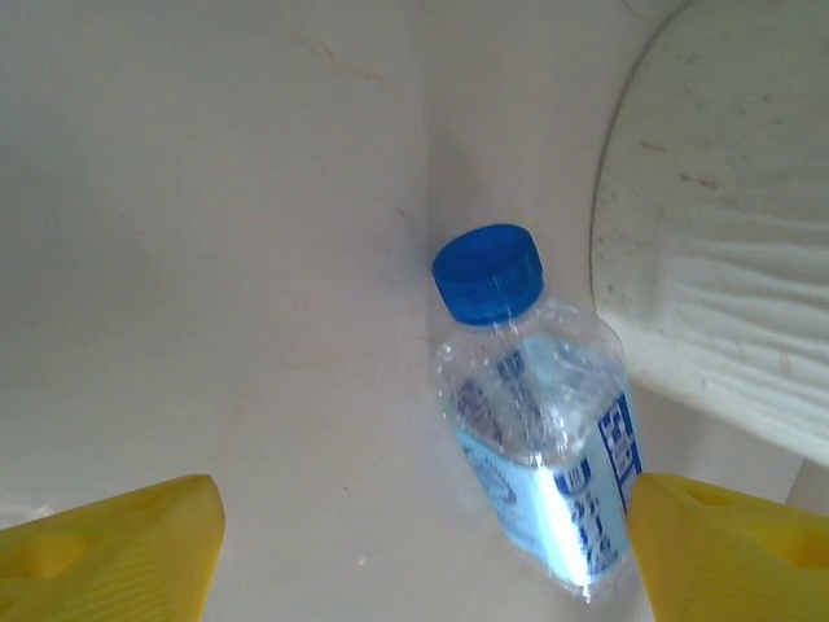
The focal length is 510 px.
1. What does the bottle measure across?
approx. 6.6 centimeters
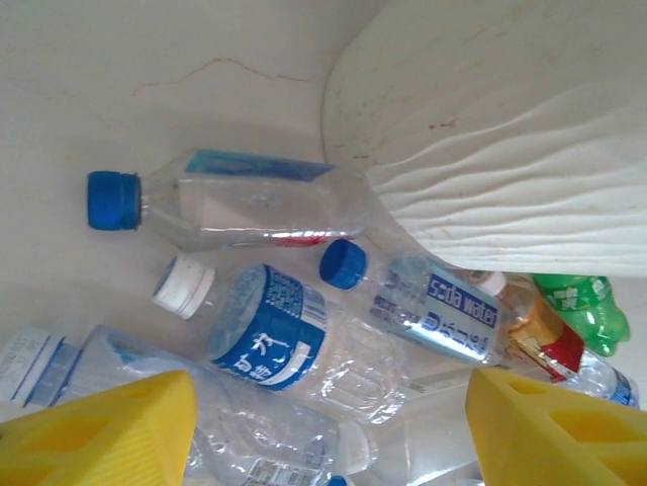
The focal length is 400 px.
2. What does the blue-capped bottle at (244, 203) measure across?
approx. 5.2 centimeters
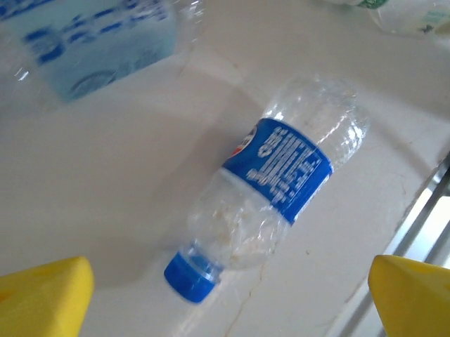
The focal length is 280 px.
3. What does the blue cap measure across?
approx. 1.6 centimeters
